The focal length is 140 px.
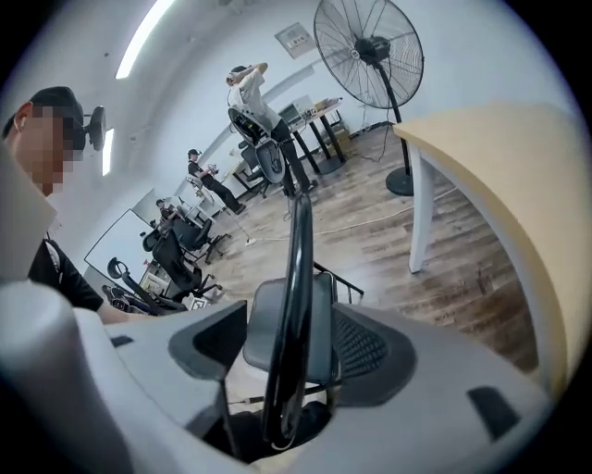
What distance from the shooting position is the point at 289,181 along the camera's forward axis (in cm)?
182.7

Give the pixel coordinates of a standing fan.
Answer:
(370, 47)

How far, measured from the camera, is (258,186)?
339.2cm

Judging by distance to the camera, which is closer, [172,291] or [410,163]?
[410,163]

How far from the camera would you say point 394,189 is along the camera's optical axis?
3.276 feet

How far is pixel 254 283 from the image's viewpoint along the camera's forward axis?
1.36m

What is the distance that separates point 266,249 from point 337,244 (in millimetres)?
828

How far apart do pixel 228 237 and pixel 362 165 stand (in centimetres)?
245.2

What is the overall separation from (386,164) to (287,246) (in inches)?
57.61

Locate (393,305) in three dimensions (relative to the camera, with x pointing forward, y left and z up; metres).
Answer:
(0.611, -0.582, -0.377)

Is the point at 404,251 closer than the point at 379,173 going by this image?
Yes

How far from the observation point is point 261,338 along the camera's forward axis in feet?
1.58

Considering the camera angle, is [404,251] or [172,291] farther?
[172,291]

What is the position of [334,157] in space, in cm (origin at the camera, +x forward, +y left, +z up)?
(205.6, -77.3, 129.5)

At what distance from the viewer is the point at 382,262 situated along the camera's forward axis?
30.98 inches

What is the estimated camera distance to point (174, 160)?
2838 millimetres

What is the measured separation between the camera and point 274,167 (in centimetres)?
149.9

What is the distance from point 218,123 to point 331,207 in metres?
2.93
